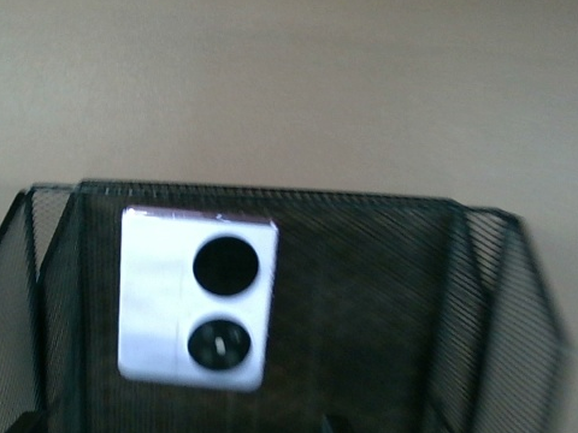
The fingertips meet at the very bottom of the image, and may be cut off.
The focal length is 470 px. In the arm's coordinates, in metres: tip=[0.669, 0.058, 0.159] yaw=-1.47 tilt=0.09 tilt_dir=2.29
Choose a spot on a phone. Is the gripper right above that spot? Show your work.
Phone: at (200, 314)
Spot straight below the gripper: (207, 350)
Gap right in the image ≈ -0.003 m
Gap up in the image ≈ 0.018 m
Image right, in the arm's axes = (cos(yaw), sin(yaw)) = (cos(-1.47), sin(-1.47)) = (0.101, -0.995)
Image up, in the arm's axes = (-sin(yaw), cos(yaw)) = (0.995, 0.101)
Move = gap right × image right + gap up × image up = -0.003 × (0.101, -0.995) + 0.018 × (0.995, 0.101) = (0.018, 0.005) m
Goal = tip + move = (0.669, 0.058) + (0.018, 0.005) = (0.687, 0.063) m
Length of the move = √(0.018² + 0.005²) = 0.019 m
Lined up (within 0.02 m)? 0.019 < 0.02, so yes
